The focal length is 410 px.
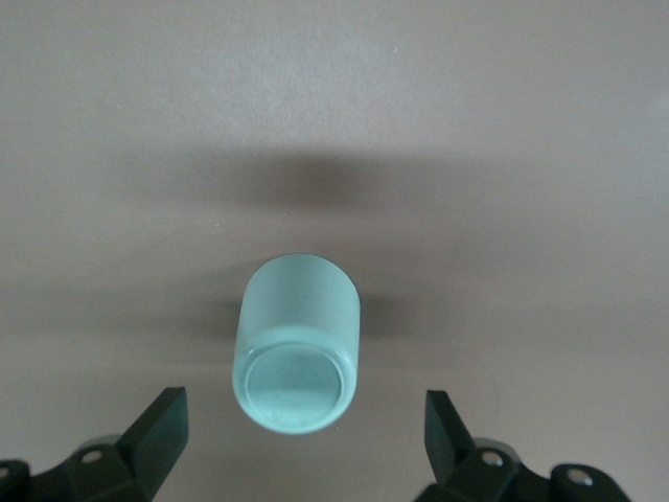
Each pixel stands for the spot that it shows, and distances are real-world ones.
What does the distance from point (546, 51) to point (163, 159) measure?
220mm

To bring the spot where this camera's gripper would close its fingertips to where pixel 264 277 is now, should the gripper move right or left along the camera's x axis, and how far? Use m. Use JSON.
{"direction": "left", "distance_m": 0.030}

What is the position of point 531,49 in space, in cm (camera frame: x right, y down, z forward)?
(10.7, -11.1, 22.0)

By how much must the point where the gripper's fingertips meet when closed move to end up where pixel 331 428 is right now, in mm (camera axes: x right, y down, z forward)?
(7, 62, 116)

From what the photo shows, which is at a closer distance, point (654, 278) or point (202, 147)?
point (202, 147)

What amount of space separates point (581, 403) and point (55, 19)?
1.306 feet

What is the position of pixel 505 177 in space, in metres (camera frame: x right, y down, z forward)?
(0.100, -0.045, 0.239)

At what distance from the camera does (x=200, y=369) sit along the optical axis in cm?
26.1

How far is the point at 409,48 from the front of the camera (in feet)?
0.71

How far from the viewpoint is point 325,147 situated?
0.23 m

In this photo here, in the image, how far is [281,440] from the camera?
28.0 cm

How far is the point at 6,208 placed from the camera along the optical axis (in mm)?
227

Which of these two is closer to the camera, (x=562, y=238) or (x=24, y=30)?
(x=24, y=30)

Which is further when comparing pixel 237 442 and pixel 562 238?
pixel 237 442

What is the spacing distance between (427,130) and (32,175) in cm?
22.2

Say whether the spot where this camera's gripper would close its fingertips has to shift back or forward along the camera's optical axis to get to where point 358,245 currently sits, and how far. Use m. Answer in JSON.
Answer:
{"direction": "forward", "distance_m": 0.081}

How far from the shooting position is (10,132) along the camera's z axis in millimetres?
216

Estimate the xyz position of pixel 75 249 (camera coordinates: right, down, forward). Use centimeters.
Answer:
(-15.4, -0.2, 23.6)

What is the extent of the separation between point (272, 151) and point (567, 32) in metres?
0.17

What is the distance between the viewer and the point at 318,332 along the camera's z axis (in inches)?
7.00

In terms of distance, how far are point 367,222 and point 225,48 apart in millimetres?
122

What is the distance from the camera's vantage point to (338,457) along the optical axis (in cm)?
28.7

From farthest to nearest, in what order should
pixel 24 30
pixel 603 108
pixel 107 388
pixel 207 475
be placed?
pixel 207 475
pixel 107 388
pixel 603 108
pixel 24 30

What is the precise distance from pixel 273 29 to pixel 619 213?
231 mm

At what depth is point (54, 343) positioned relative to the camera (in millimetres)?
251

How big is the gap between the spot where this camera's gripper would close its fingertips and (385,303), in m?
0.11

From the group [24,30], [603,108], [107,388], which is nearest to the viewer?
[24,30]
